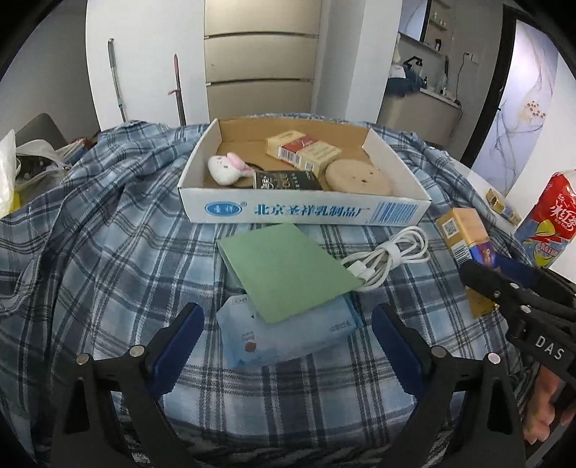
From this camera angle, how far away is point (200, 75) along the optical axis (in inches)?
41.89

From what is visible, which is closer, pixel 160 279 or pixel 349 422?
pixel 349 422

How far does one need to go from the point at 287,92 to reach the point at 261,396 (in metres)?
1.149

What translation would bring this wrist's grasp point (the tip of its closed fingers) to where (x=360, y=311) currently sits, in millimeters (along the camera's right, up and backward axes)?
(55, -17, -25)

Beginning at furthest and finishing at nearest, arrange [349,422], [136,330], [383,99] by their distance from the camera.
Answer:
[383,99] → [136,330] → [349,422]

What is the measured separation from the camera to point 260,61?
0.753 metres

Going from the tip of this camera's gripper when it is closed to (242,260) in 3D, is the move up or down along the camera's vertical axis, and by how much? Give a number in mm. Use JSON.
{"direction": "up", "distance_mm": 22}

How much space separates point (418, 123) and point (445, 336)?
1632 millimetres

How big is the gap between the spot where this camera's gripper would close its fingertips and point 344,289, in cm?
3.6

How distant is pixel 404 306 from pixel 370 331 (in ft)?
0.133

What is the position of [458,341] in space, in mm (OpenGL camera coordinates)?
(149, -86, -136)

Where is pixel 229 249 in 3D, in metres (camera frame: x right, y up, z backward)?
(-0.043, -0.005, -0.160)

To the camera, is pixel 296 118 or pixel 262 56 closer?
pixel 296 118

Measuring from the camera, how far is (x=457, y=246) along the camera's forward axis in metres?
0.131

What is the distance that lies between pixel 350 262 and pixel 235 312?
0.097 metres

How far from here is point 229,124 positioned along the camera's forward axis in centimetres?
28.4

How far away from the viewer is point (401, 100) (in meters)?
1.052

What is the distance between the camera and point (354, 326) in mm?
127

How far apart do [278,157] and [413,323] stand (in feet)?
0.804

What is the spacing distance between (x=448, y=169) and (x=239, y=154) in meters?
0.311

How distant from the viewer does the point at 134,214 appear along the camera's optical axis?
18.9 cm

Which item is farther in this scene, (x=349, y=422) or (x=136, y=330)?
(x=136, y=330)

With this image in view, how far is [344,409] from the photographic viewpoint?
0.355ft

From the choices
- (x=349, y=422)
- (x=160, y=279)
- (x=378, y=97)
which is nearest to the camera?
(x=349, y=422)

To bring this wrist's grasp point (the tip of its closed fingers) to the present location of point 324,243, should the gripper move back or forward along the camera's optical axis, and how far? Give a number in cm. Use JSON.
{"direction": "forward", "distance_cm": 6.5}

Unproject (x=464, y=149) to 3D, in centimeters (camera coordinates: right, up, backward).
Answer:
(154.9, 82.2, -134.6)

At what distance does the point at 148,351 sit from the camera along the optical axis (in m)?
0.063
